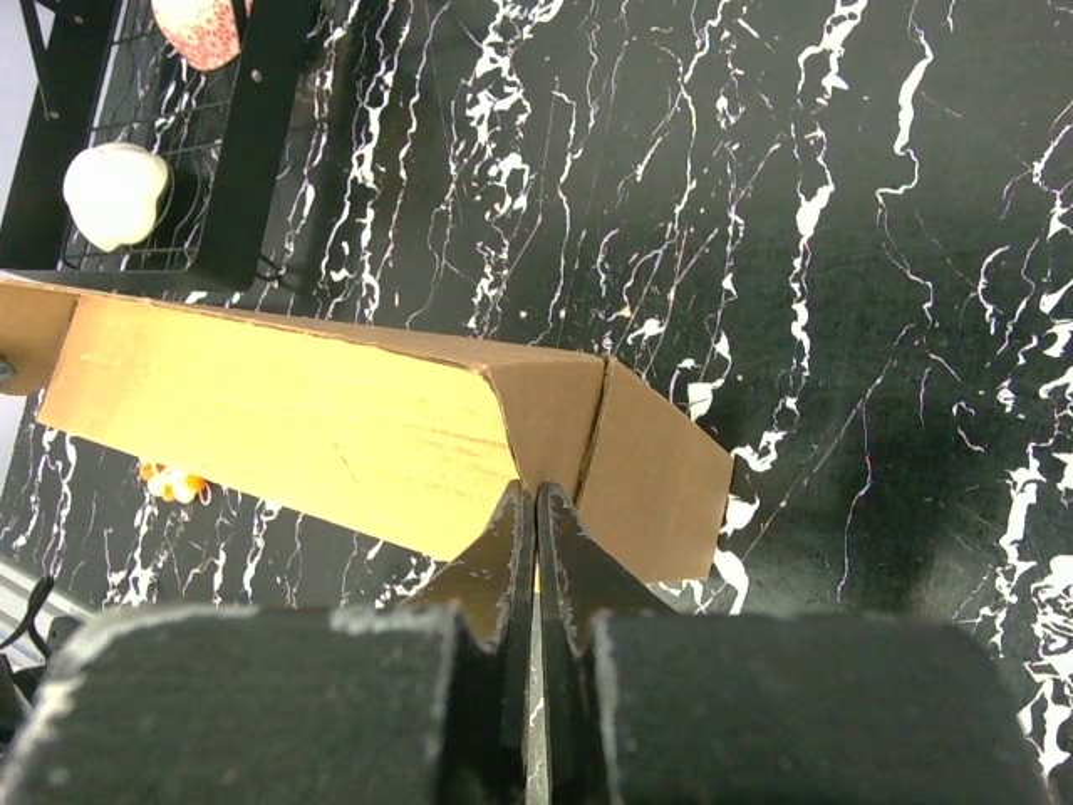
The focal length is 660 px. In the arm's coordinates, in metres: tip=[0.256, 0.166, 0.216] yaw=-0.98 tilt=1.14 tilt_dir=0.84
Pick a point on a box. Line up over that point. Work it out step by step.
Box: at (393, 435)
Where the gripper would land: (626, 507)
Gap right in the picture: about -0.057 m
Gap up in the picture: about 0.021 m
Picture right, in the arm's axes = (cos(yaw), sin(yaw)) = (cos(-0.98), sin(-0.98)) = (0.557, -0.830)
Picture up, in the arm's axes = (-sin(yaw), cos(yaw)) = (0.830, 0.557)
Move = gap right * picture right + gap up * picture up = -0.057 * (0.557, -0.830) + 0.021 * (0.830, 0.557) = (-0.014, 0.059) m
Target = tip + move = (0.256, 0.166) + (-0.014, 0.059) = (0.242, 0.225) m
Distance to move = sqrt((-0.014)^2 + 0.059^2) = 0.061 m
Lined up before the move (within 0.02 m)? 0.061 >= 0.02, so no
